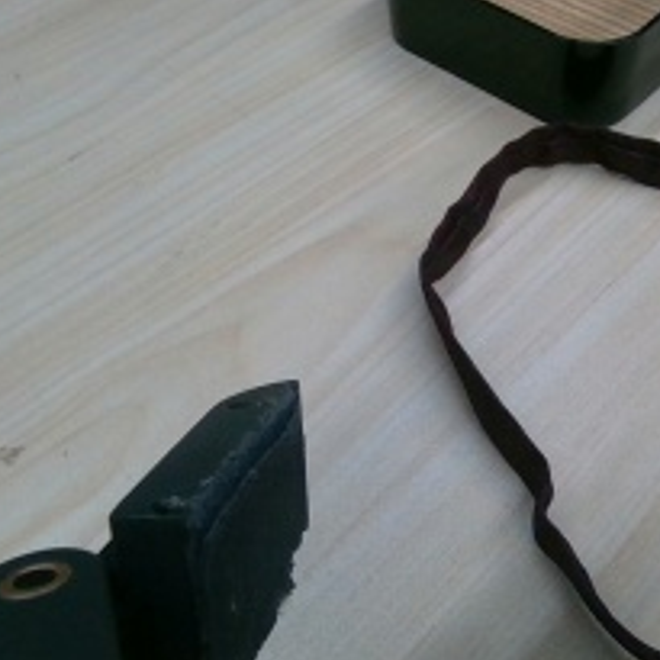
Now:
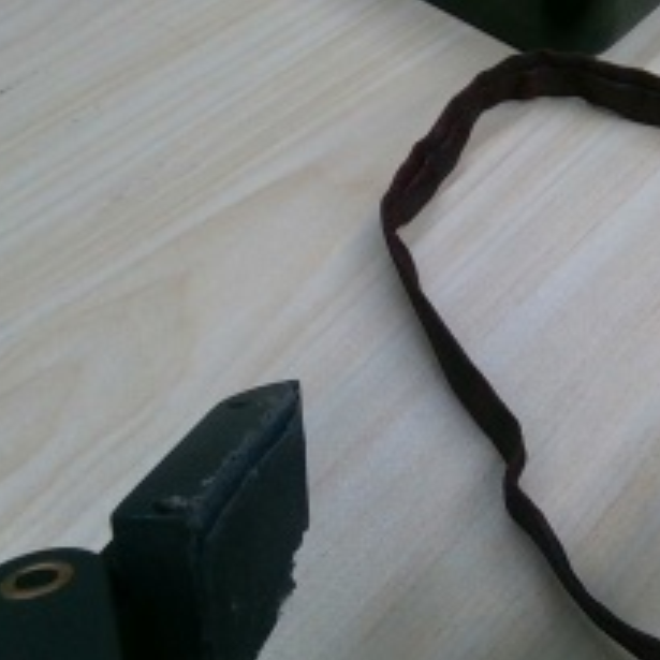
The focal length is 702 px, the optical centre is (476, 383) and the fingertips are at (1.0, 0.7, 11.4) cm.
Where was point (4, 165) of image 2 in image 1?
[76, 223]
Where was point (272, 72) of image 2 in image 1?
[317, 140]
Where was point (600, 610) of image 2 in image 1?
[621, 630]
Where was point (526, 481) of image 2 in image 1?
[553, 513]
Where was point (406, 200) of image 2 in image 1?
[442, 257]
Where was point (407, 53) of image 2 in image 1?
[439, 122]
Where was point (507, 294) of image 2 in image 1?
[533, 344]
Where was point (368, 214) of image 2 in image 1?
[406, 269]
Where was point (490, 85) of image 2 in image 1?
[516, 153]
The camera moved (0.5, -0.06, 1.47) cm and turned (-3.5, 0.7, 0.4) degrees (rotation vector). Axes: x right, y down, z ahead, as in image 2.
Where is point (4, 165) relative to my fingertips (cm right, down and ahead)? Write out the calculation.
Same point in image 1: (76, 223)
Lens distortion: small
Without the rotation = (76, 223) rotated by (3.5, -0.7, -0.4) degrees = (57, 179)
Parallax in x = 57 - 4 = 53 px
Pixels from centre = 57 - 476 = -419 px
Depth = (focal length · move right - pixels from centre · move ahead) / parallax = (702 · 0.5 - (-419) · 1.47) / 53 = (351 - (-615.93)) / 53 = 966.93 / 53 = 18.2 cm
Right of the camera ≈ -12.4 cm
Down from the camera ≈ -5.7 cm
From the fingertips = (right, down, depth) - fingertips = (-12.4, -5.7, 18.2) - (1.0, 0.7, 11.4) = (-13.4, -6.4, 6.8) cm
Between the fingers? no
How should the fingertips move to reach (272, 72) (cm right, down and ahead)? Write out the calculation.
Same point in image 1: (317, 140)
Lens distortion: small
Without the rotation = (317, 140) rotated by (3.5, -0.7, -0.4) degrees = (302, 91)
Parallax in x = 302 - 272 = 30 px
Pixels from centre = 302 - 476 = -174 px
Depth = (focal length · move right - pixels from centre · move ahead) / parallax = (702 · 0.5 - (-174) · 1.47) / 30 = (351 - (-255.78)) / 30 = 606.78 / 30 = 20.2 cm
Right of the camera = (x - centre x) · depth / focal length = (272 - 476) · 20.2 / 702 = -5.9 cm
Down from the camera = (y - centre y) · depth / focal length = (72 - 383) · 20.2 / 702 = -8.9 cm
From the fingertips = (right, down, depth) - fingertips = (-5.9, -8.9, 20.2) - (1.0, 0.7, 11.4) = (-6.9, -9.6, 8.8) cm
Between the fingers? no
